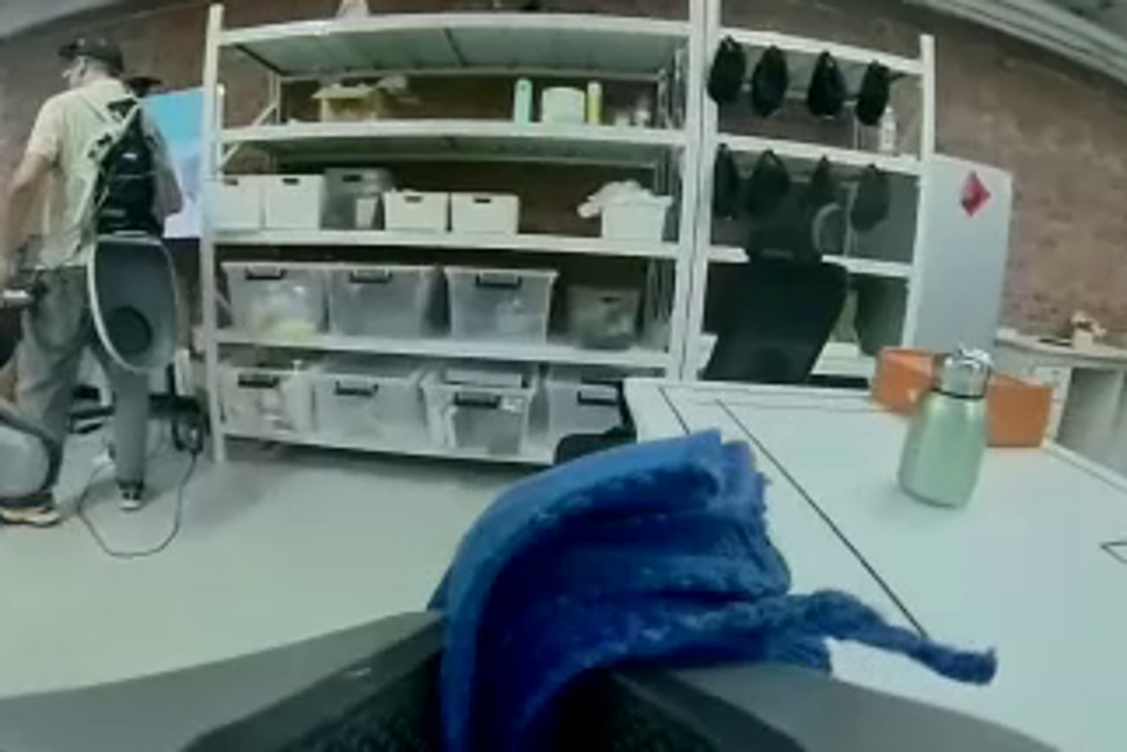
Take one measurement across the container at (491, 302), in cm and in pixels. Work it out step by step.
Actual size ~ 37.9 cm
Edges: (448, 303), (546, 306)
Size in pixels = sqrt((546 - 448)**2 + (306 - 303)**2) = 98 px
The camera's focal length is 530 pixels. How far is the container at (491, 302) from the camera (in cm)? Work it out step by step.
Distance = focal length * actual size / size in pixels = 530 * 37.9 / 98 = 205.0 cm
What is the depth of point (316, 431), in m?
2.124
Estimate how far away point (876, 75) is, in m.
1.694
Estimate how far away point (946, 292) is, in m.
1.943
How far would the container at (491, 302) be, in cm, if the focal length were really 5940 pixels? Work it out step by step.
Distance = focal length * actual size / size in pixels = 5940 * 37.9 / 98 = 2297.2 cm
